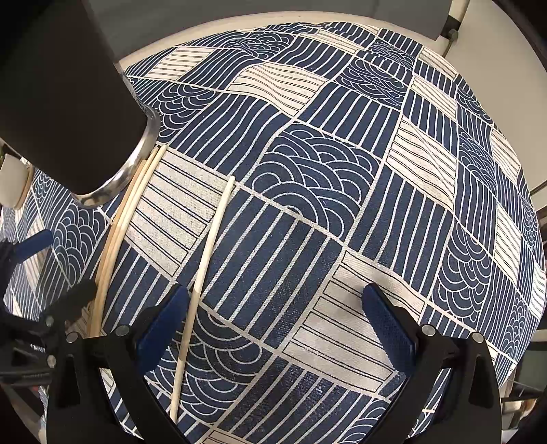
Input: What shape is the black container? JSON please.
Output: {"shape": "cylindrical"}
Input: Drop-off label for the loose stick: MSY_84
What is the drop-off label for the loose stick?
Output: MSY_84
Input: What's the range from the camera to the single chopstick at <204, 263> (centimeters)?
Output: 11.9 cm
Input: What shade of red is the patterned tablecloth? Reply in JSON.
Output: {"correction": "The tablecloth is not red; it is navy blue and white."}
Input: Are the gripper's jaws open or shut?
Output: Open
